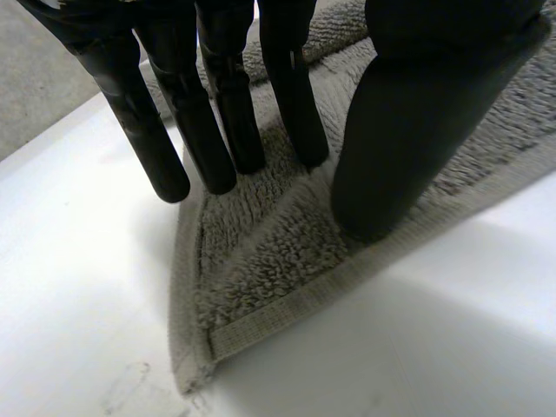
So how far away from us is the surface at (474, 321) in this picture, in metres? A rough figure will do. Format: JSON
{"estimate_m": 0.22}
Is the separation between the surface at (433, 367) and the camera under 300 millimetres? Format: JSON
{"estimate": true}
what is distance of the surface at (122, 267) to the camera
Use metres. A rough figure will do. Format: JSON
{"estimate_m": 0.31}
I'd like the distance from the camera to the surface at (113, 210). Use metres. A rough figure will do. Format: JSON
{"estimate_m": 0.37}
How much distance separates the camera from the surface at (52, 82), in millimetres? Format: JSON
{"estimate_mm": 535}
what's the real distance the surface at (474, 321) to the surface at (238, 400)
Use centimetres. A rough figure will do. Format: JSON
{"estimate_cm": 16}
